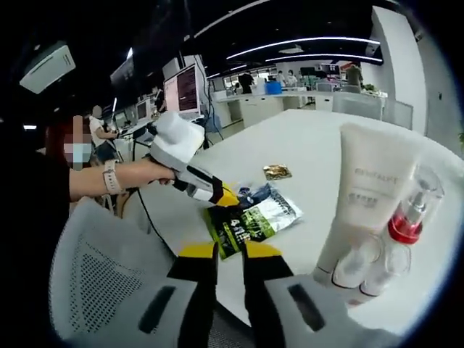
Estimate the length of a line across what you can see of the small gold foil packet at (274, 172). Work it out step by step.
Actual size ≈ 6.2 cm
Endpoints: (265, 173), (289, 171)
Size in pixels = √((289 - 265)² + (173 - 171)²) = 24 px
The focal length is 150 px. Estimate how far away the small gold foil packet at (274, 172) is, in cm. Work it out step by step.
Depth = focal length × actual size / size in pixels = 150 × 6.2 / 24 = 38.8 cm
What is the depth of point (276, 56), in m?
4.17
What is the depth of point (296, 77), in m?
4.24
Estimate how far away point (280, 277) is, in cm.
6.0
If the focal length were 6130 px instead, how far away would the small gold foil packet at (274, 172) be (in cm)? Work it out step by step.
Depth = focal length × actual size / size in pixels = 6130 × 6.2 / 24 = 1583.6 cm
